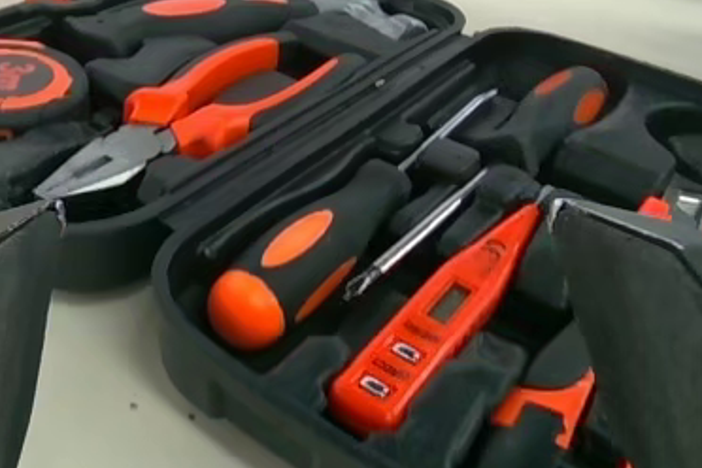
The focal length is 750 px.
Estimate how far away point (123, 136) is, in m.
0.24
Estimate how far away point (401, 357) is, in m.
0.18
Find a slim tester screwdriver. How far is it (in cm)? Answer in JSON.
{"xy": [433, 319], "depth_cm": 18.9}
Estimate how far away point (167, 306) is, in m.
0.17
